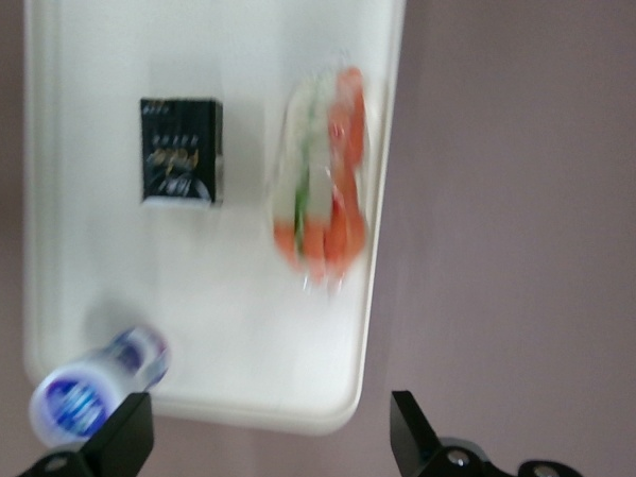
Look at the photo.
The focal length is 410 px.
By how much should the gripper move forward to bring its tips level with the tray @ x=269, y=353 (centimeters)? Answer in JSON.
Answer:
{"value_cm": 16}
aligned with the tray within 3.6 cm? Answer in JSON.
Answer:
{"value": false}
